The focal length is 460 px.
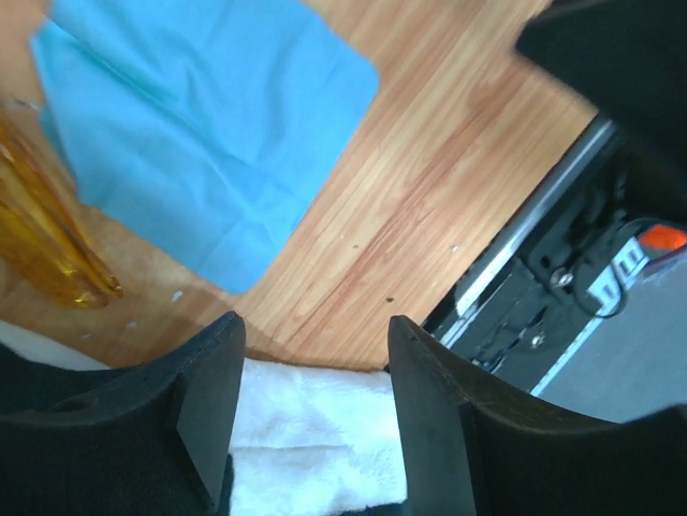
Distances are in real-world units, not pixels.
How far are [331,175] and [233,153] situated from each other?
52 mm

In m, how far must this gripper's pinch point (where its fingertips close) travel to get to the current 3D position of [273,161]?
0.102

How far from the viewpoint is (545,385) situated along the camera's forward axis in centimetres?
36.8

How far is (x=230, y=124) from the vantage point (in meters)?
0.208

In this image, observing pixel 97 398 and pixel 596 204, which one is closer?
pixel 97 398

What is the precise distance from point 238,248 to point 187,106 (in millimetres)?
71

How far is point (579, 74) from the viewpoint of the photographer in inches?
6.03

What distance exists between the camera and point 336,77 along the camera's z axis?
22.1 centimetres

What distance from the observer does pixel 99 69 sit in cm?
18.1

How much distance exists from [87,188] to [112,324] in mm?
67

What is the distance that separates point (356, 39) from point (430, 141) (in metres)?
0.067

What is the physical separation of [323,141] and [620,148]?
20.1cm

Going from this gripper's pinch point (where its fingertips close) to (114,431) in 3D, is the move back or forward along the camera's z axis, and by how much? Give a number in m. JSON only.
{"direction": "back", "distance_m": 0.096}

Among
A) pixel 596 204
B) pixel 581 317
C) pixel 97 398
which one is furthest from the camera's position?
pixel 581 317

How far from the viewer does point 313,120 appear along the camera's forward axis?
0.732 ft

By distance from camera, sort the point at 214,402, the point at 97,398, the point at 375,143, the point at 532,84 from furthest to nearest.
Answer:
the point at 532,84
the point at 375,143
the point at 214,402
the point at 97,398

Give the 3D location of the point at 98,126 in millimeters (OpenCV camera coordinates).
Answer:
(-103, -55, 187)

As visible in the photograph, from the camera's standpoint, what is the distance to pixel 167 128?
0.198 metres

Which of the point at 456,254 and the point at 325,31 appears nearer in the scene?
the point at 325,31

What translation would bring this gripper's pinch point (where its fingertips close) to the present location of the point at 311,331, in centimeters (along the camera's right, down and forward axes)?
(-0.9, 2.2, 11.8)

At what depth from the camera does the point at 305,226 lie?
0.242 m

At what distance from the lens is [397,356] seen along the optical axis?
0.414 ft

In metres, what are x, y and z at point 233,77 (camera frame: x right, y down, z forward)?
(-0.049, -0.079, 0.202)

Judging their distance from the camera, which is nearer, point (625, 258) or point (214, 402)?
point (214, 402)

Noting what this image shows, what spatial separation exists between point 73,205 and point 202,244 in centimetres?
5.8

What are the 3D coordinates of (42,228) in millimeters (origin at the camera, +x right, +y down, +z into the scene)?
(-115, -11, 169)

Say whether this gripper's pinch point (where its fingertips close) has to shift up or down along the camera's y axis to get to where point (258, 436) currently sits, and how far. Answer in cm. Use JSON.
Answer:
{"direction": "down", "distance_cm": 5.8}
